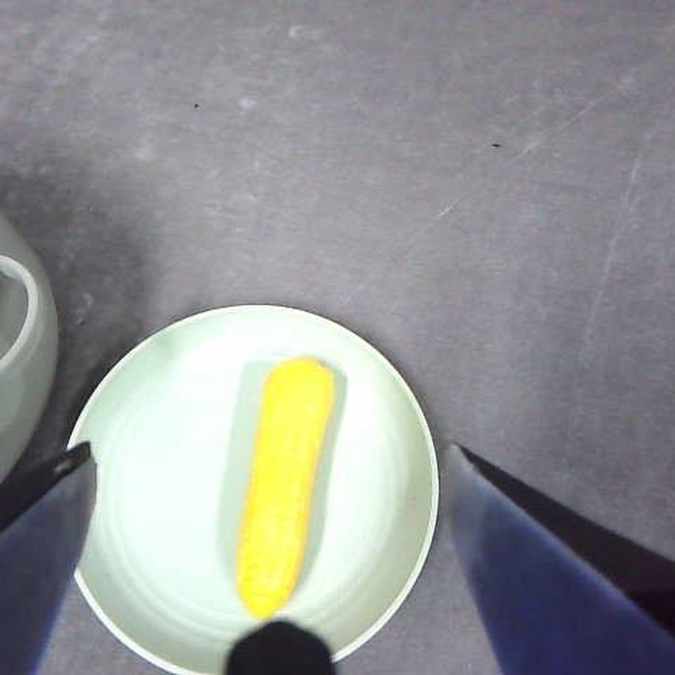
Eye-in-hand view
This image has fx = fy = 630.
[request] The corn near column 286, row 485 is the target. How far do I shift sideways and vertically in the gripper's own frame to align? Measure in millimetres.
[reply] 9 to the right, 113 down
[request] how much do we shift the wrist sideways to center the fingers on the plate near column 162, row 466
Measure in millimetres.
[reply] 61 to the left
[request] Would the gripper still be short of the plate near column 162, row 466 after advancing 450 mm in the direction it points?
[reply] no
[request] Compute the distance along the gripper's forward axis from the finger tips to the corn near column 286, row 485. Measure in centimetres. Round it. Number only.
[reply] 15
